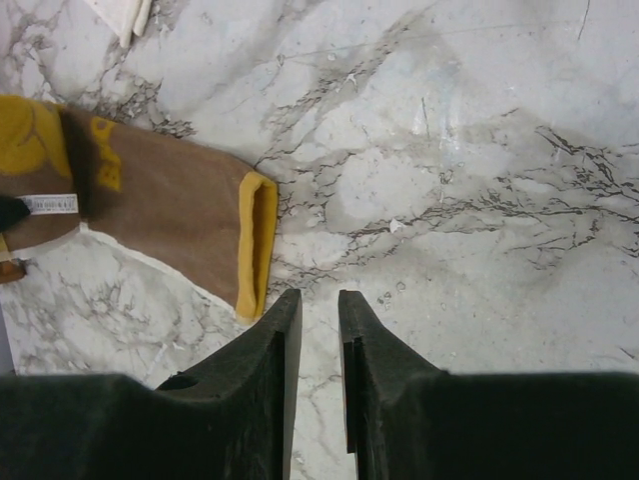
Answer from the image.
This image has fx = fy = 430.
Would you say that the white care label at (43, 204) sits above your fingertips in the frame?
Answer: yes
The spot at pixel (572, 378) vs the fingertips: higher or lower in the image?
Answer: lower
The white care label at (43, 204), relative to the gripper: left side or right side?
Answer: left
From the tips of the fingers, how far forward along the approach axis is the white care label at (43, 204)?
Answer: roughly 16cm
